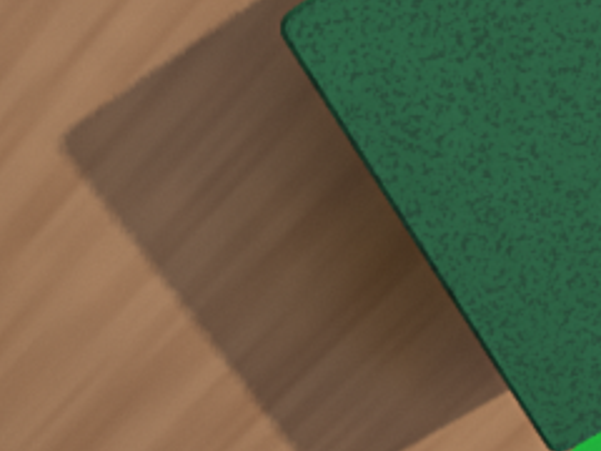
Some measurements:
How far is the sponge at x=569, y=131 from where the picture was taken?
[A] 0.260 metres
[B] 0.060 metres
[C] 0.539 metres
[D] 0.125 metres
D
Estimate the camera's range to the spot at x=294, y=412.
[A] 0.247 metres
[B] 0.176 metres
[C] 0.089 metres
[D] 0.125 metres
B
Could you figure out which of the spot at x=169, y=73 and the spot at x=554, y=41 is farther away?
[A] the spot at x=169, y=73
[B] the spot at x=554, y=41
A
